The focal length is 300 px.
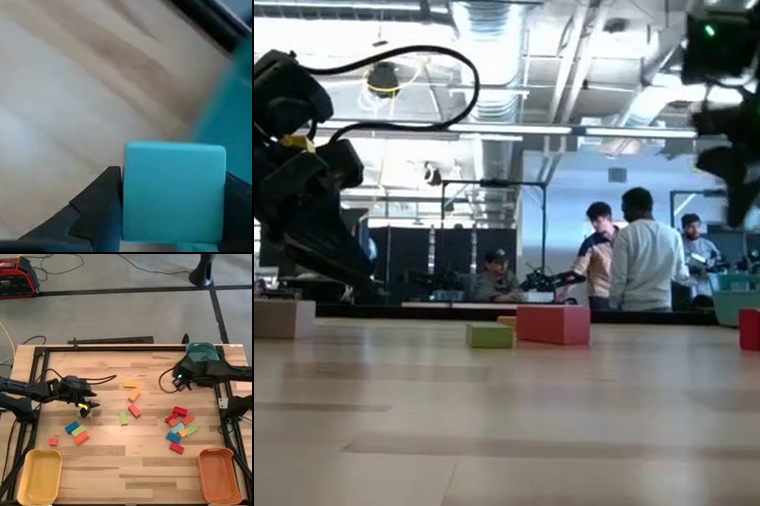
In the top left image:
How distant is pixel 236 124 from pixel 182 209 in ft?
0.71

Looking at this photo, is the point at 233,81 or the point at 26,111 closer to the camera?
the point at 26,111

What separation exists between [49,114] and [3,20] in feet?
0.27

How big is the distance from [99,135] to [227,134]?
0.398 ft

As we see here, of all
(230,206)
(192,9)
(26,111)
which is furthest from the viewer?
(192,9)

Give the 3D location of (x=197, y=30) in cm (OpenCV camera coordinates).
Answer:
(7.2, -9.5, 29.4)

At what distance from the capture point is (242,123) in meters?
0.28

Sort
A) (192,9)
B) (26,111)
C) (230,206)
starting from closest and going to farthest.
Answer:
(230,206), (26,111), (192,9)

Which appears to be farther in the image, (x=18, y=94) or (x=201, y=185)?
(x=18, y=94)

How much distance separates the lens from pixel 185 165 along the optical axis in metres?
0.09

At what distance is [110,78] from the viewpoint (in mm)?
254

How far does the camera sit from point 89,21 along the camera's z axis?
10.23 inches

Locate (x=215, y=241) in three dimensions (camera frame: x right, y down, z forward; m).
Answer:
(0.027, 0.034, 0.086)

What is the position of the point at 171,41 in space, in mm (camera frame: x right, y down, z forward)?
(43, -80, 282)

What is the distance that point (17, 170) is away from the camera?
21.7 cm

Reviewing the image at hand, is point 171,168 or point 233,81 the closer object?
point 171,168

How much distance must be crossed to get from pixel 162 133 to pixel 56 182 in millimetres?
98

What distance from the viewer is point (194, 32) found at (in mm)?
293

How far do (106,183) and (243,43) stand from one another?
0.26 m

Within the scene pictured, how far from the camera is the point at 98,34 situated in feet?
0.85

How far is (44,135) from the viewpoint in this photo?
8.95 inches

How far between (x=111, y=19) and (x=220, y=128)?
0.14 m

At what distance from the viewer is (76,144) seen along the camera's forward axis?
0.23 metres
